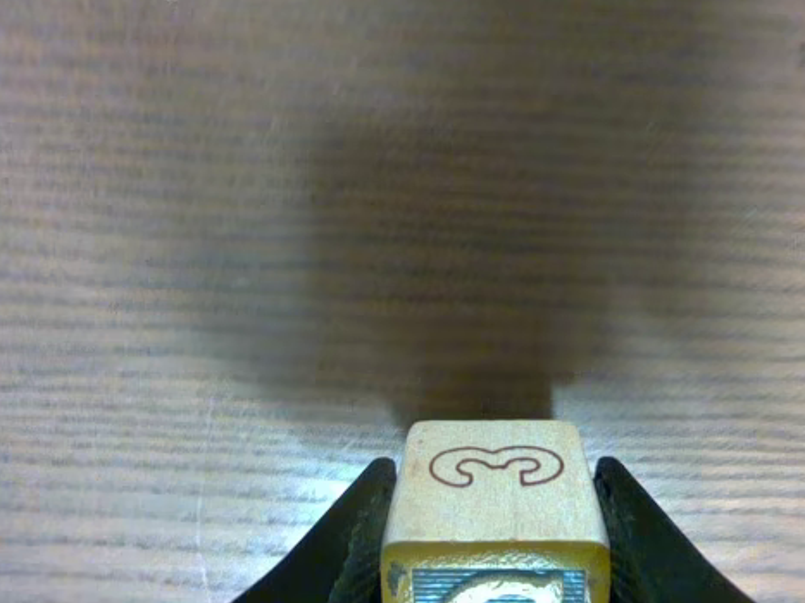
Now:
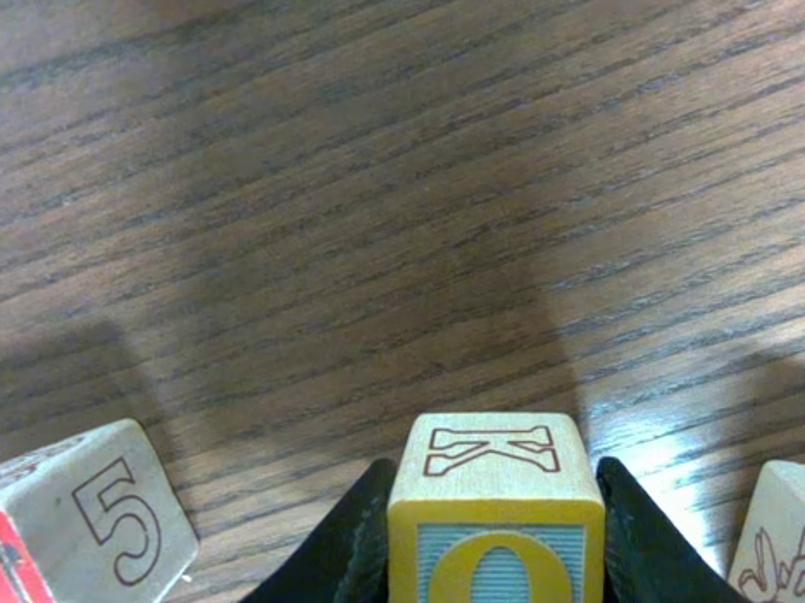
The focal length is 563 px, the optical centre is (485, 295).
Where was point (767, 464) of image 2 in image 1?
out of view
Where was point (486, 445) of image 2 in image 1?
moved
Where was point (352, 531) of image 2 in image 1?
on the gripper
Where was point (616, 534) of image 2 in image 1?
on the gripper
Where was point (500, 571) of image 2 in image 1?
out of view
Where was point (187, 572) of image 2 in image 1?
out of view
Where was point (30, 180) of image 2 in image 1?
out of view
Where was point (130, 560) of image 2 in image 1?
out of view
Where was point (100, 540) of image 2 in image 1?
out of view
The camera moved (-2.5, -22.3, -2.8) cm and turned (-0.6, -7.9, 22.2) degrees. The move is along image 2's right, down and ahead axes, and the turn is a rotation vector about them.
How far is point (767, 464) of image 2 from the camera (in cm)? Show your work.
In image 1: out of view, so can't triangulate
Depth ≈ 10.3 cm
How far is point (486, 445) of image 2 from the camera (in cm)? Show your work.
In image 1: it moved, so can't triangulate
Depth ≈ 8.4 cm
